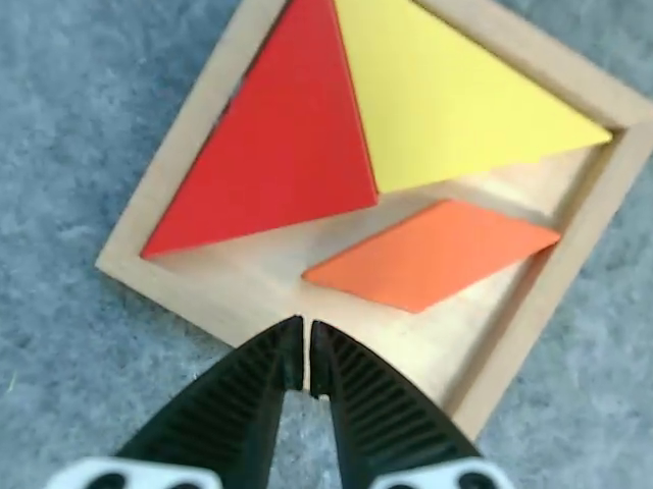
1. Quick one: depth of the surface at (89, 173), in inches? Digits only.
5.3
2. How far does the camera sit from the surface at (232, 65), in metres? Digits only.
0.127
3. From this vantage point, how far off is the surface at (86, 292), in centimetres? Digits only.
13.7
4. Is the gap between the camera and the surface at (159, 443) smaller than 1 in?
No.
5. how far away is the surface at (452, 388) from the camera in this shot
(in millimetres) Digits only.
139
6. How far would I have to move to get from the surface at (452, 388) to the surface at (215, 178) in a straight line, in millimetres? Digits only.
93
